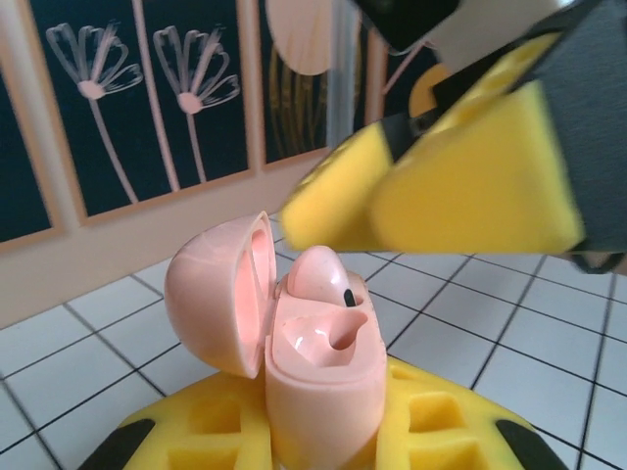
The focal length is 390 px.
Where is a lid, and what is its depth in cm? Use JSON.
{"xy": [220, 278], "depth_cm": 6.2}
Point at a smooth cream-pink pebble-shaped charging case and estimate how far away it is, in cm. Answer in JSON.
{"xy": [320, 348], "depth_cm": 7.1}
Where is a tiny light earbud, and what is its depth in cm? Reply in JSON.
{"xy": [316, 278], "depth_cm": 8.0}
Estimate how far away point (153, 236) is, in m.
0.63
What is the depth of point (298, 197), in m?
0.14
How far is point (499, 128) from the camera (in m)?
0.07
